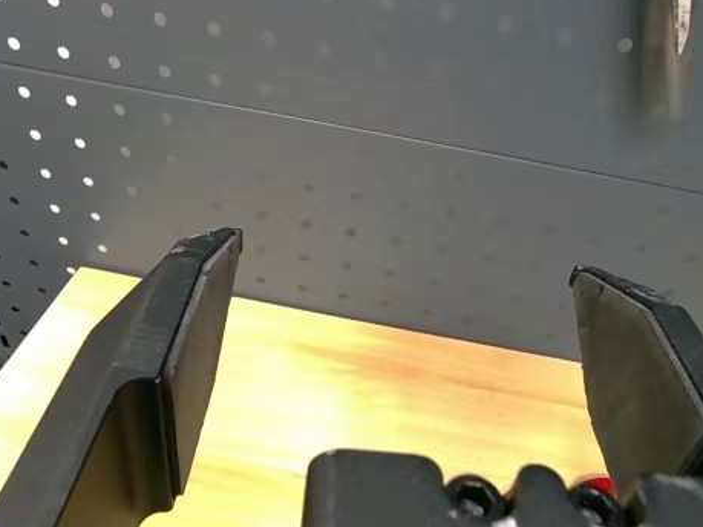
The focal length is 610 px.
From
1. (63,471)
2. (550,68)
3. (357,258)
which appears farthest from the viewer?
(357,258)

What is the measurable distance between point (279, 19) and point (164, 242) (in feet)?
0.458

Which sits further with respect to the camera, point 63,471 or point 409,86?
point 409,86

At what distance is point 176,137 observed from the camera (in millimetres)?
278

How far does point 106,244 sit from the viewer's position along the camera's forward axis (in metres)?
0.329

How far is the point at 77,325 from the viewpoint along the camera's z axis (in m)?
0.328

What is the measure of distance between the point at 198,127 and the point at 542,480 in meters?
0.242

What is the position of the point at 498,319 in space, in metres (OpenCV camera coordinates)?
(0.078, 0.030, 0.320)

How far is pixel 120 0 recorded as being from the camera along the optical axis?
0.241 meters

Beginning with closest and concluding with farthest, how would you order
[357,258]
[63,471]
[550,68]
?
[63,471]
[550,68]
[357,258]

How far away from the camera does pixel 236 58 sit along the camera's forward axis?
0.249m

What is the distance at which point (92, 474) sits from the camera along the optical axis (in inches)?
2.84

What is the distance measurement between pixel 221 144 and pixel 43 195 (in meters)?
0.107

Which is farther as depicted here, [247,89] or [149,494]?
[247,89]

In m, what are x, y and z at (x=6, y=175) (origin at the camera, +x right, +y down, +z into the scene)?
(-0.174, -0.045, 0.310)

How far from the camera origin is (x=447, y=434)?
284mm

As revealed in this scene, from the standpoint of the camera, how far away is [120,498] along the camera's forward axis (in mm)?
82

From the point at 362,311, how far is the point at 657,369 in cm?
24.7

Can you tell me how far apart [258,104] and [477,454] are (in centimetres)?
18.4

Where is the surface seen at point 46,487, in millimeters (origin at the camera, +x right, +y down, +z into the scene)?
(-33, 24, 67)

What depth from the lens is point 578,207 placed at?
26.8cm

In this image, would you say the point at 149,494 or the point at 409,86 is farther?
the point at 409,86

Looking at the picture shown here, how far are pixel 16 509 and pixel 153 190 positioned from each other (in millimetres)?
251
